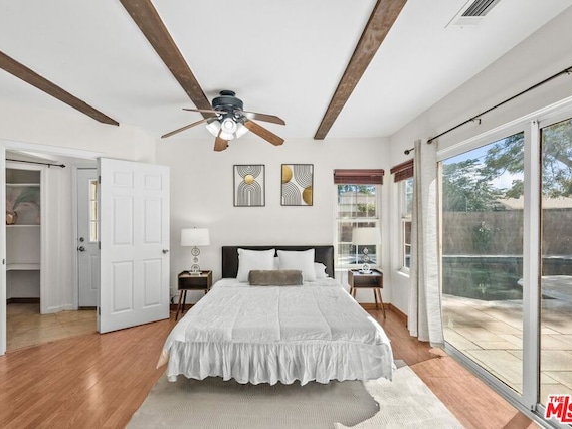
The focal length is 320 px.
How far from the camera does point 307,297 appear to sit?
3330 millimetres

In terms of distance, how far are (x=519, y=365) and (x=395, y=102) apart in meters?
2.62

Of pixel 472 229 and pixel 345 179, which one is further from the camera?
pixel 345 179

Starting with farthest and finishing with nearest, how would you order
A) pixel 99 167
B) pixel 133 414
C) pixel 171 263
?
pixel 171 263
pixel 99 167
pixel 133 414

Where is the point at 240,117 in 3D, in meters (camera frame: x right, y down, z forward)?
(-0.43, -0.93, 3.04)

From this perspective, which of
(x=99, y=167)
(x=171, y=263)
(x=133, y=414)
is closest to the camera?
(x=133, y=414)

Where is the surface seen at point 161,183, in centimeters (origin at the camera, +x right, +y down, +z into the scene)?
(-173, -43, 438)

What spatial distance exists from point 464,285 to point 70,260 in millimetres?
5237

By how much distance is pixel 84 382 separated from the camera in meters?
2.63

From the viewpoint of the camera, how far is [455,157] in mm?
3347

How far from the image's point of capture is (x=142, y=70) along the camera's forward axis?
8.51 feet

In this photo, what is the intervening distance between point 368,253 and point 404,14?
141 inches

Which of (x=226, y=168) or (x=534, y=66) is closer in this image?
(x=534, y=66)

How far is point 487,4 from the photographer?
1.89 m

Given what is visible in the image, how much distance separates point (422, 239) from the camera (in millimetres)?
3519

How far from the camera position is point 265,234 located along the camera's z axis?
15.9ft

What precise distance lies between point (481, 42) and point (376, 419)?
2690 millimetres

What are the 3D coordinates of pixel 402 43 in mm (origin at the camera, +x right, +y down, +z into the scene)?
(813, -1197, 2290)

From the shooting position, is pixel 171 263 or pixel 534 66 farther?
pixel 171 263

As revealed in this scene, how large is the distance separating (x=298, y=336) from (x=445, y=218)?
212 cm

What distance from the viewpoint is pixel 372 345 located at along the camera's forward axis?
2.48 metres

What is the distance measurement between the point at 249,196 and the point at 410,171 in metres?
2.25

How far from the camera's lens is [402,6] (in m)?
1.81
